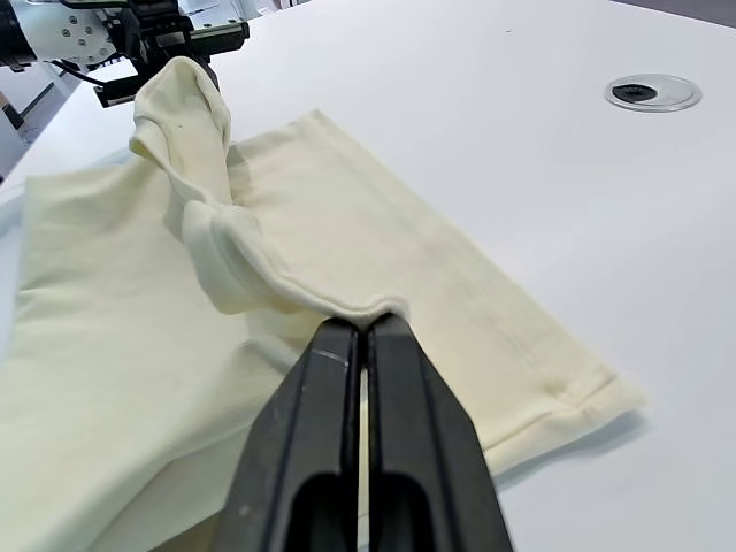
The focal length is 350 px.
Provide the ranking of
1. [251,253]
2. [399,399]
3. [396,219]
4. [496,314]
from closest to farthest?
[399,399] < [251,253] < [496,314] < [396,219]

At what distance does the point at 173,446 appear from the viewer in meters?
0.123

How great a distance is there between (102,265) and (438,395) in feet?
0.892

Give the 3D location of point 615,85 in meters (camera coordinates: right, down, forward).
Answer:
(0.188, -0.158, 0.262)

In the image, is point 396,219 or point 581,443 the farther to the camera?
point 396,219

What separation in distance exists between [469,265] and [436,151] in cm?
11.7

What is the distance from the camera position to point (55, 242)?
10.26 inches

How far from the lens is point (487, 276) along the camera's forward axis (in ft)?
0.566

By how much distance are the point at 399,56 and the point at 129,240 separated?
33.4 cm

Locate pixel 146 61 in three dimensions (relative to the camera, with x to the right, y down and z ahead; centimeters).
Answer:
(-17.2, -18.2, 27.1)

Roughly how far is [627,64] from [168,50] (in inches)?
14.38

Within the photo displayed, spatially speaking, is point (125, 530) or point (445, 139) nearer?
point (125, 530)

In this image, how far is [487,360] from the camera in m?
0.144

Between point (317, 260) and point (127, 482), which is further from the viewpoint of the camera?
point (317, 260)

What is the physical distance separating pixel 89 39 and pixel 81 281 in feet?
0.662

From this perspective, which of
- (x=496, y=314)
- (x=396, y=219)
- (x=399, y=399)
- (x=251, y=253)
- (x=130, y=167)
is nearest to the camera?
(x=399, y=399)

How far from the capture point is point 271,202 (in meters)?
0.251

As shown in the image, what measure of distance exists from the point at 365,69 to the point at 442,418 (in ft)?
1.382

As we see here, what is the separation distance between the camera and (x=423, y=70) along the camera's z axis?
35.1 cm

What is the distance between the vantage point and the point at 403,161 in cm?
25.5

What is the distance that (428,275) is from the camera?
0.594ft

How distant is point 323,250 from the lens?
21.1 centimetres

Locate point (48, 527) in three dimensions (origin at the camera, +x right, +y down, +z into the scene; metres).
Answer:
(-0.113, 0.083, 0.121)
